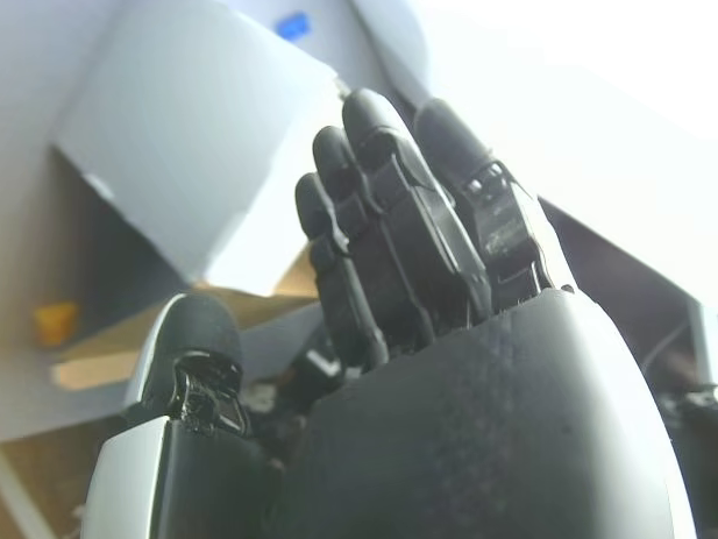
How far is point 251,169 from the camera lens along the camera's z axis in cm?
22.3

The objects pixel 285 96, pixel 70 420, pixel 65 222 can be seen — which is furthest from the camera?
pixel 70 420

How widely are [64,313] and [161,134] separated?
0.23 m

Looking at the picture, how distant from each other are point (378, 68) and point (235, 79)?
31.2cm

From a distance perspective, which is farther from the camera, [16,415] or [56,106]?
[16,415]

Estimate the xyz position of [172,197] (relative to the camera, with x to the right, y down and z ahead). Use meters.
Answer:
(-0.112, -0.043, 0.241)

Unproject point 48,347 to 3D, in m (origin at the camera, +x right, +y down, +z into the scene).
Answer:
(-0.311, 0.078, 0.396)

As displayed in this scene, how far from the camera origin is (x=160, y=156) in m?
0.25

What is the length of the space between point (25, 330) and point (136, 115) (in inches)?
9.88

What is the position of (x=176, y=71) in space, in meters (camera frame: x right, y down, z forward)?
(-0.113, -0.122, 0.250)

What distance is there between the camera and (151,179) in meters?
0.25

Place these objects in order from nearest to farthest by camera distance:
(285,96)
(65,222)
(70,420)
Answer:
(285,96), (65,222), (70,420)

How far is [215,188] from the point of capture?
23.1cm

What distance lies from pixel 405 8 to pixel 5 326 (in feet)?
1.53

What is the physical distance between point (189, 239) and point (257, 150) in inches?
2.61

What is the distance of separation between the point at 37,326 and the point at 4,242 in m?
0.10

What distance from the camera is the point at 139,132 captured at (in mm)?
257

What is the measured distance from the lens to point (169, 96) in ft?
0.82

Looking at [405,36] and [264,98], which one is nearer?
[264,98]

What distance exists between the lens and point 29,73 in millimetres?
260

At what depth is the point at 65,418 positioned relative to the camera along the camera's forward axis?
470 millimetres

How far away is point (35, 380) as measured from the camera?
1.336ft
